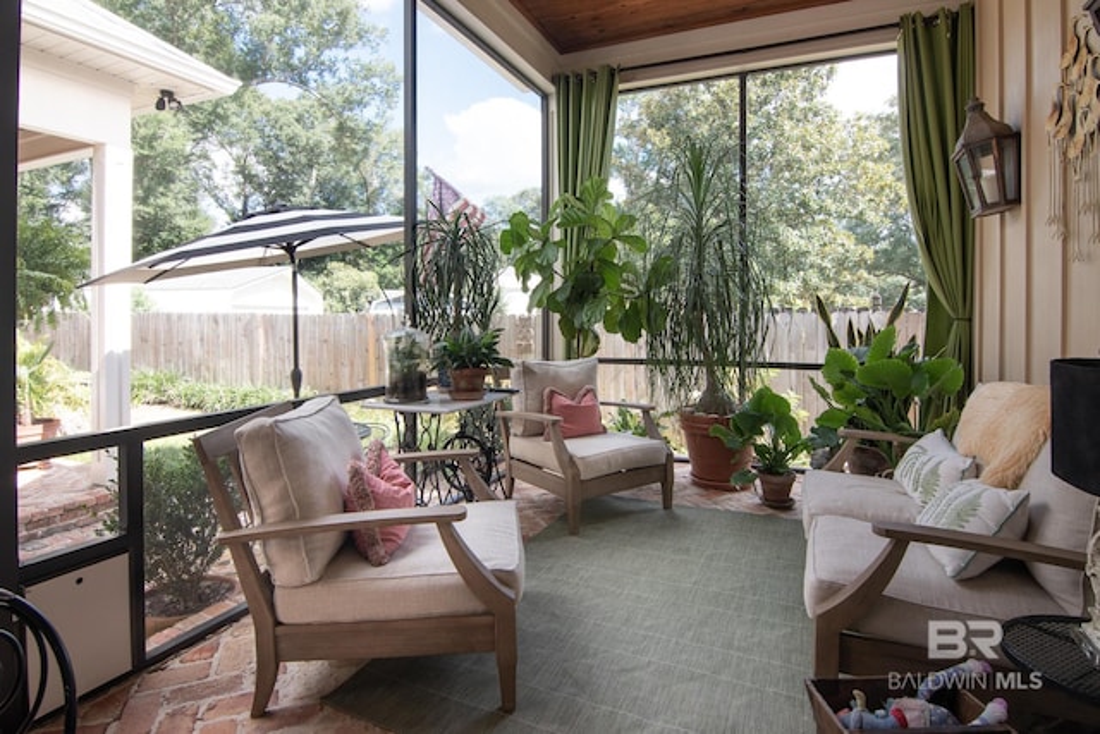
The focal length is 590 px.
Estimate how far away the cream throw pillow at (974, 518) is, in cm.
170.7
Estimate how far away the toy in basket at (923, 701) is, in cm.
124.7
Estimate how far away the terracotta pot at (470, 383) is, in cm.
324.0
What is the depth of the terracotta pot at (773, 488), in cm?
383.0
